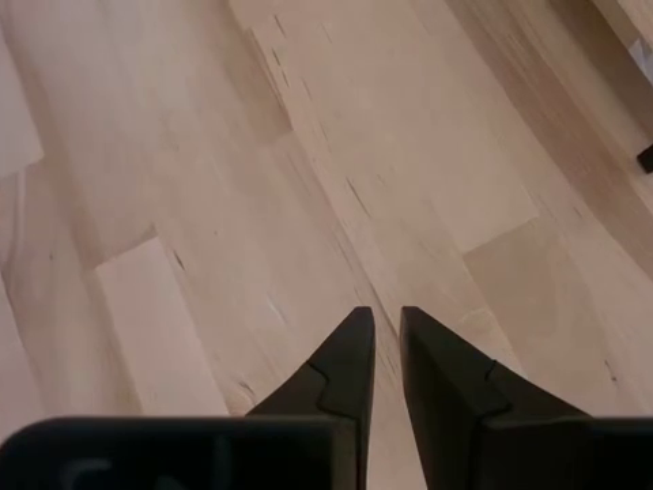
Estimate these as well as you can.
Query: Which is the more distant of point x=17, y=40 and point x=31, y=336?
1) point x=17, y=40
2) point x=31, y=336
Result: 1) point x=17, y=40
Query: What's the range from the camera to point x=188, y=109?
1) 76 mm
2) 259 mm
3) 172 mm
4) 114 mm
Result: 2) 259 mm
Query: How far does point x=358, y=94 lie from the point of view of this shot?
1) 85 mm
2) 144 mm
3) 244 mm
Result: 3) 244 mm
